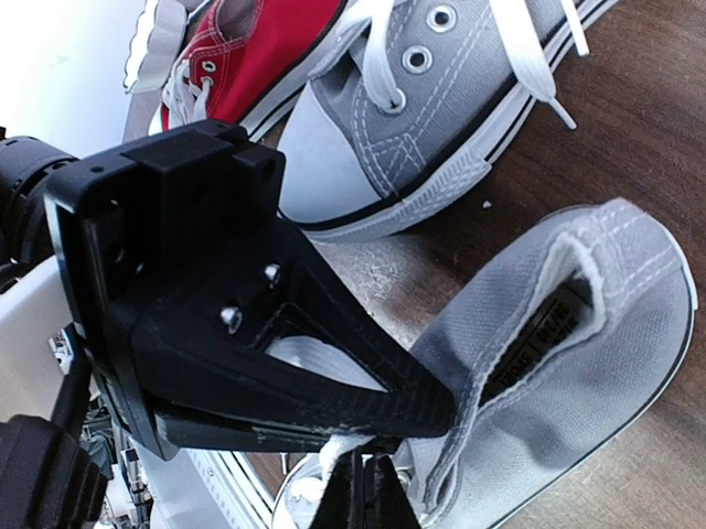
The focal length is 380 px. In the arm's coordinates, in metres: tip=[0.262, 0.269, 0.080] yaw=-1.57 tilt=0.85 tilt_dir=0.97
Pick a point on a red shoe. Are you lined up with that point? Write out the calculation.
Red shoe: pixel (246, 63)
Spot straight below the gripper: (478, 395)
Gap right in the picture ~ -0.107 m
Gap up in the picture ~ 0.170 m
Picture right, in the arm's axes = (cos(yaw), sin(yaw)) = (cos(-1.57), sin(-1.57)) = (0.001, -1.000)
Picture up, in the arm's axes = (-sin(yaw), cos(yaw)) = (1.000, 0.001)
Move = gap right * picture right + gap up * picture up = -0.107 * (0.001, -1.000) + 0.170 * (1.000, 0.001) = (0.170, 0.107) m
Target = tip + move = (0.262, 0.269) + (0.170, 0.107) = (0.432, 0.376) m
Distance to move = sqrt(0.170**2 + 0.107**2) = 0.201 m
Lined up (within 0.02 m)? 0.201 >= 0.02, so no
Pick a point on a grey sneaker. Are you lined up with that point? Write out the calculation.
Grey sneaker: pixel (423, 93)
Spot straight below the gripper: (478, 395)
Gap right in the picture ~ 0.006 m (measured parallel to the ground, though from here the point appears left of the landing spot)
Gap up in the picture ~ 0.107 m
Picture right, in the arm's axes = (cos(yaw), sin(yaw)) = (cos(-1.57), sin(-1.57)) = (0.001, -1.000)
Picture up, in the arm's axes = (-sin(yaw), cos(yaw)) = (1.000, 0.001)
Move = gap right * picture right + gap up * picture up = 0.006 * (0.001, -1.000) + 0.107 * (1.000, 0.001) = (0.107, -0.006) m
Target = tip + move = (0.262, 0.269) + (0.107, -0.006) = (0.369, 0.263) m
Distance to move = sqrt(0.107**2 + (-0.006)**2) = 0.107 m
Lined up (within 0.02 m)? 0.107 >= 0.02, so no
